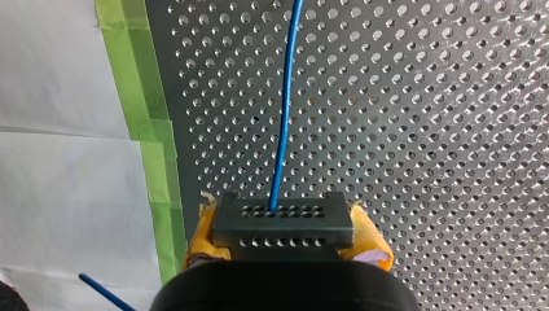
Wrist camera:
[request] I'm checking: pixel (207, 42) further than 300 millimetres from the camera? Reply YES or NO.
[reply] YES
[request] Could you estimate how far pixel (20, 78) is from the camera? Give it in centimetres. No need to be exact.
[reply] approximately 42 centimetres
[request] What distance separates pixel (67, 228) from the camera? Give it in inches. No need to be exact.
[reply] approximately 21 inches
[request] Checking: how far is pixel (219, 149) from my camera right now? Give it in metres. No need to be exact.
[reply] approximately 0.43 metres
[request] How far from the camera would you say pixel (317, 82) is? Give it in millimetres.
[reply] approximately 381 millimetres
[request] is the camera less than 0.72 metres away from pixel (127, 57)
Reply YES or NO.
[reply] YES
